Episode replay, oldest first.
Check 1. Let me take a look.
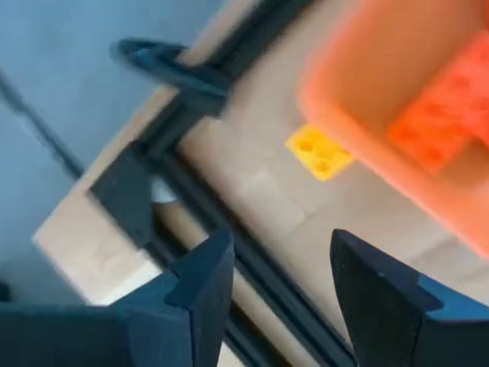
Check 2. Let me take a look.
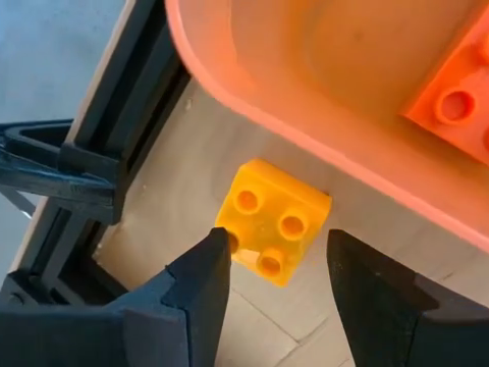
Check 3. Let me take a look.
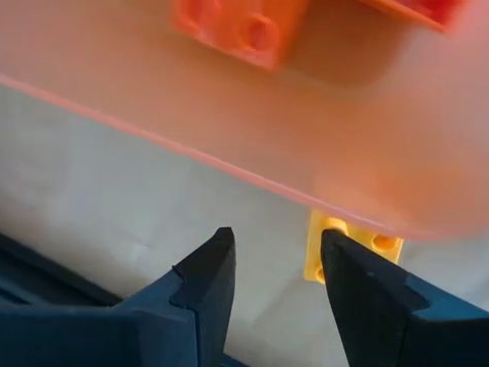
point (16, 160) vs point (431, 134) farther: point (16, 160)
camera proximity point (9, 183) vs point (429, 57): point (429, 57)
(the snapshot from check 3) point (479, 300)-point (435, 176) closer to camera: point (435, 176)
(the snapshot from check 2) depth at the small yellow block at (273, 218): 10.3 centimeters
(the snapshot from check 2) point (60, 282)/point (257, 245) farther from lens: point (60, 282)
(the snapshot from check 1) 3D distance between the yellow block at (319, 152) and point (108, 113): 114.1 centimeters
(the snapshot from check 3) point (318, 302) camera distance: 15.2 centimeters
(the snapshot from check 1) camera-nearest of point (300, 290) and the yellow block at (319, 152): the yellow block at (319, 152)
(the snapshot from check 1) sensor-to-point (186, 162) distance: 23.9 centimeters
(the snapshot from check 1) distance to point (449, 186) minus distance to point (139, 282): -10.1 centimeters
